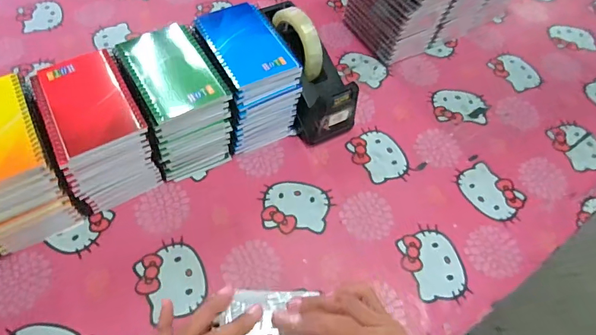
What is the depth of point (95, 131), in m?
0.45
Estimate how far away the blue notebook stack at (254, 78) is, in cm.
56.9
